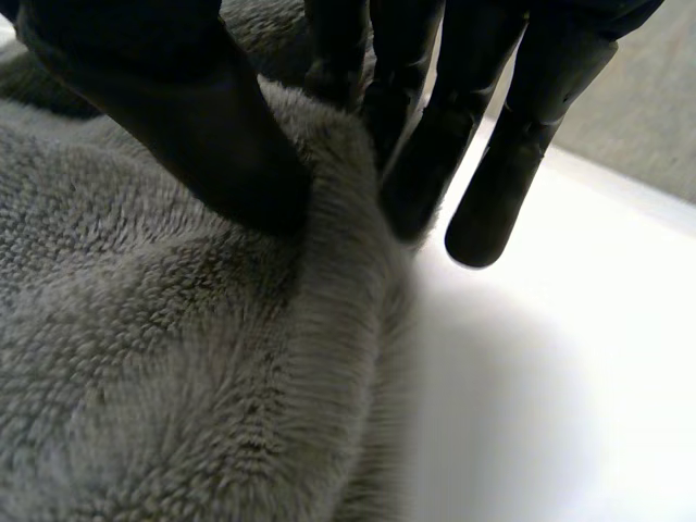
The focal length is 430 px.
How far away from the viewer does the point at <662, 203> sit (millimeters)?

about 469 mm

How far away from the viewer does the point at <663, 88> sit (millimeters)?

about 501 mm

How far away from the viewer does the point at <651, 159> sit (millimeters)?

about 518 mm

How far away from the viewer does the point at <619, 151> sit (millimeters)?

about 547 mm

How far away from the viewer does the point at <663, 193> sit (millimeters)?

about 510 mm

